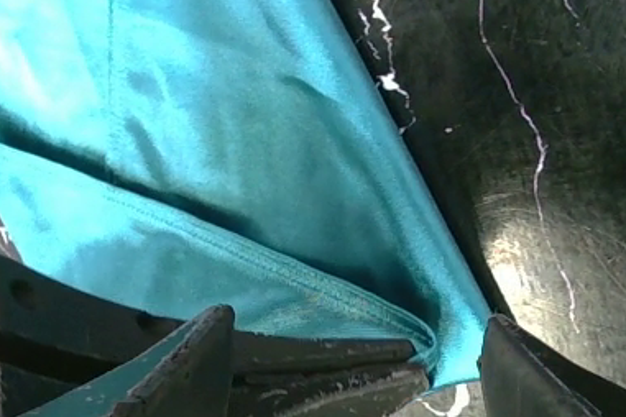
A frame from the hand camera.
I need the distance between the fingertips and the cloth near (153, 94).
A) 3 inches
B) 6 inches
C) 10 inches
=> B
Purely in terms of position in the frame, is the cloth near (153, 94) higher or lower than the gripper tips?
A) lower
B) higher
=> B
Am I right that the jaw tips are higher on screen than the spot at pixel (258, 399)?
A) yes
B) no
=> A
